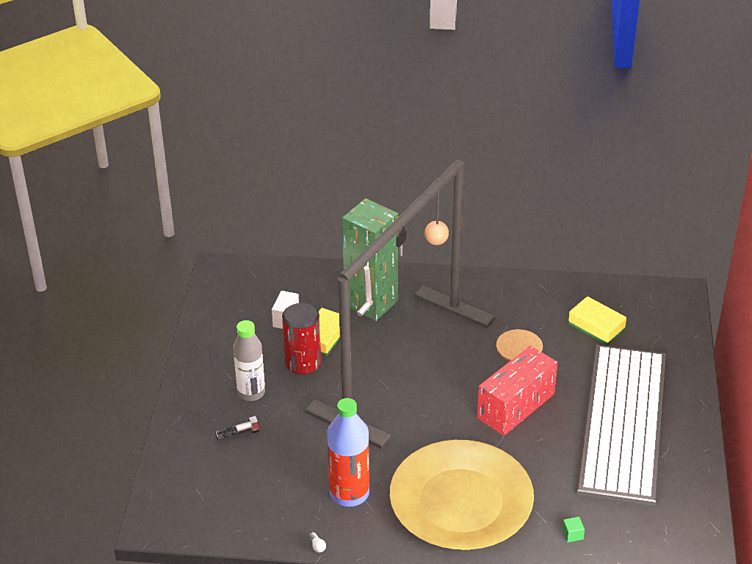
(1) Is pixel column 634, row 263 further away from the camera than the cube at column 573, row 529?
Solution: Yes
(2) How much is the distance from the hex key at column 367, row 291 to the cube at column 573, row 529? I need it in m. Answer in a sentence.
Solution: The actual distance between the hex key at column 367, row 291 and the cube at column 573, row 529 is close to 0.51 m.
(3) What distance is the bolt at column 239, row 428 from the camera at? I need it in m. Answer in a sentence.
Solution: Along the camera's viewing axis, the bolt at column 239, row 428 is 2.63 m out.
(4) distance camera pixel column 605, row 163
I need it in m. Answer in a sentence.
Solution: The scene depth at pixel column 605, row 163 is 4.35 m.
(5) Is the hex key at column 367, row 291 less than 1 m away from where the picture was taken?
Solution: No
